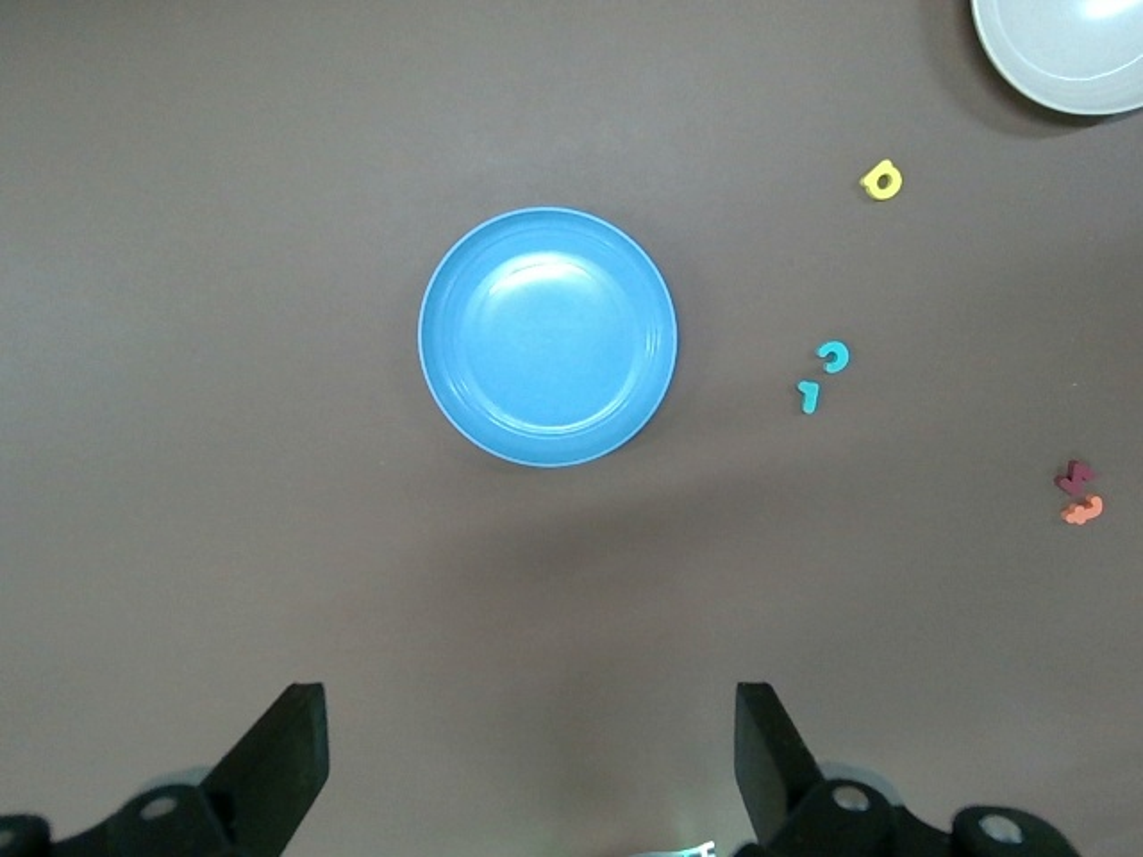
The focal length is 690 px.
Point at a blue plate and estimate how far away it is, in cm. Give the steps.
Pixel: (550, 336)
Endpoints: (418, 337), (677, 337)
Size in pixels = 677 − 418 = 259 px
Real size ≈ 19.9 cm
Depth = focal length × real size / size in pixels = 690 × 19.9 / 259 = 53.0 cm
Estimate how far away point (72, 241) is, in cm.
54.0
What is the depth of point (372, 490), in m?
0.582
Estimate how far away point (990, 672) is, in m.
0.611
